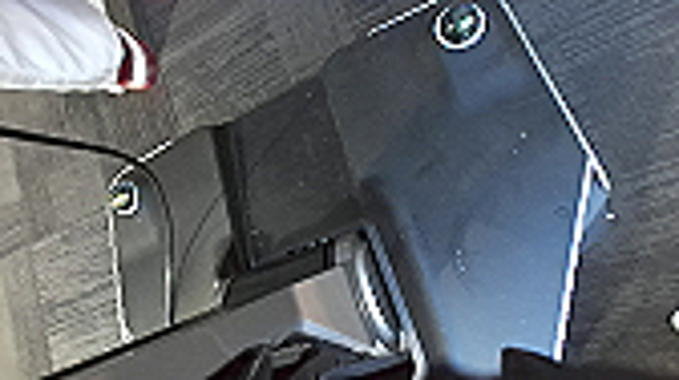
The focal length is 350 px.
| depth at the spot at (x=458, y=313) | 0.388 meters |
